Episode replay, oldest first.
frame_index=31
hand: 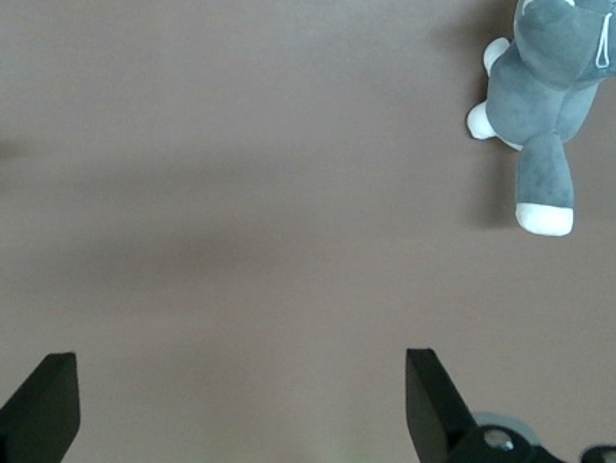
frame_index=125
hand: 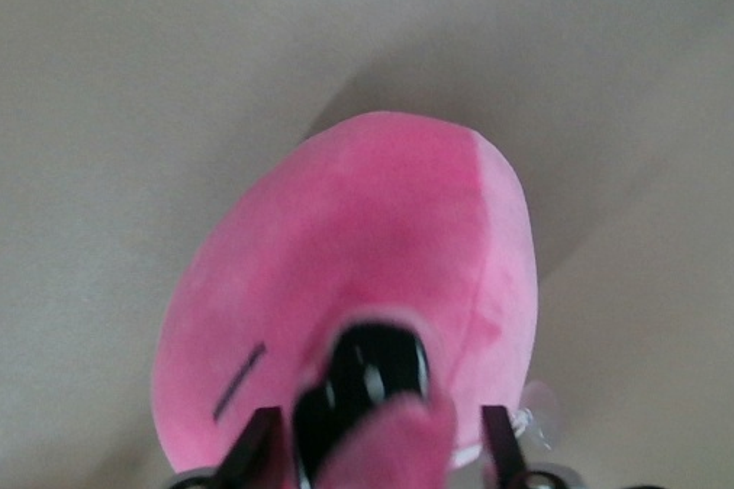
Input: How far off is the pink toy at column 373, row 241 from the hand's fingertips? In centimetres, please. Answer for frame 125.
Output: 5.7
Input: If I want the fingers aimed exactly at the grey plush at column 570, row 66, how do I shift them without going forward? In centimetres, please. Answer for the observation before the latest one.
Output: 27.3 to the right; 10.0 up
